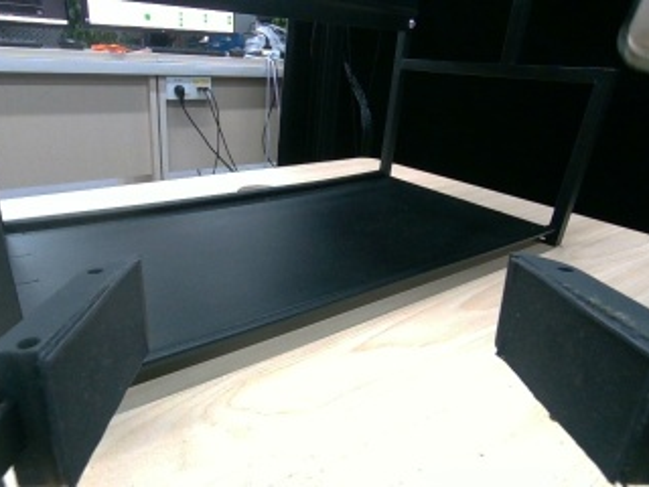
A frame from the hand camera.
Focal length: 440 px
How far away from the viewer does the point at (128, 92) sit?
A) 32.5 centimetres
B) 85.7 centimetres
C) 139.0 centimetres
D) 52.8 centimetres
C
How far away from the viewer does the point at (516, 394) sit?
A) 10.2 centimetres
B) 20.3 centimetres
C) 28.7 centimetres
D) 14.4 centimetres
B
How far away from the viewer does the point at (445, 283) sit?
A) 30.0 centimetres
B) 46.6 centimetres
A
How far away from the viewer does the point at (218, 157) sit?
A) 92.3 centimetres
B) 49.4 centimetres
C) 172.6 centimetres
C
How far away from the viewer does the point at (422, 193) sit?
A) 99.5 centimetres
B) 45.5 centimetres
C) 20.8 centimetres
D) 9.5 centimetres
B
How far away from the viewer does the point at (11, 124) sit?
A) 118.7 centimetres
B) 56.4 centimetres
A
